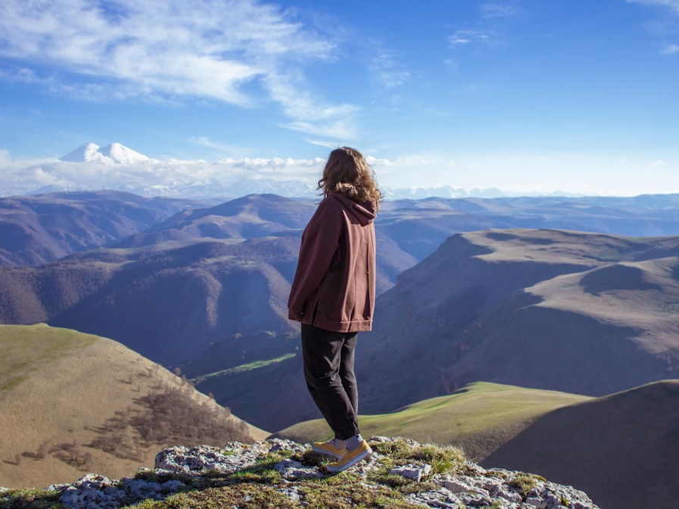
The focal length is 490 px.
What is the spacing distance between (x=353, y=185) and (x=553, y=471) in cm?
3056

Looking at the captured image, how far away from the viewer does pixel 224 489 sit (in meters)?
6.16

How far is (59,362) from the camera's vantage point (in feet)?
237

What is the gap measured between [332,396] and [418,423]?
4190cm

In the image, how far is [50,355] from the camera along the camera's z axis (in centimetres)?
7419

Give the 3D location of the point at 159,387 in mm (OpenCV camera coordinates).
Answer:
(-27021, 19914, 74158)

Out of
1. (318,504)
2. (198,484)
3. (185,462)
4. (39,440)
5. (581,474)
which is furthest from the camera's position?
(39,440)

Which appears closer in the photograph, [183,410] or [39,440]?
[39,440]

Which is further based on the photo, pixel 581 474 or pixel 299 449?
pixel 581 474

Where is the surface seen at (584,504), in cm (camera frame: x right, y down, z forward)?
(364, 370, 730)

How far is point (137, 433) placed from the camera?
200 feet

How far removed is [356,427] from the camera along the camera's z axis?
22.6ft

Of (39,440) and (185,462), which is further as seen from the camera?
(39,440)

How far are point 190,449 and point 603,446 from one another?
30.7 metres

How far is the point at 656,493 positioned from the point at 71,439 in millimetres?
55663

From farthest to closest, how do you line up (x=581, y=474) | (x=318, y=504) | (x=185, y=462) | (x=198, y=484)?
1. (x=581, y=474)
2. (x=185, y=462)
3. (x=198, y=484)
4. (x=318, y=504)

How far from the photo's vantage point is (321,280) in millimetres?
6501

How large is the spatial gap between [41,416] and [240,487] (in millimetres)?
64308

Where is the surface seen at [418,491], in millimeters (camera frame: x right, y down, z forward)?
(1065, 3168, 6600)

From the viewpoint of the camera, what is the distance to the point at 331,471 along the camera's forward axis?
6904mm

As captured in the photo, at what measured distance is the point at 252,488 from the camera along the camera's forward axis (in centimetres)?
614

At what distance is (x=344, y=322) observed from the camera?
6430 mm

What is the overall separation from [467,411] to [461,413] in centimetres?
101
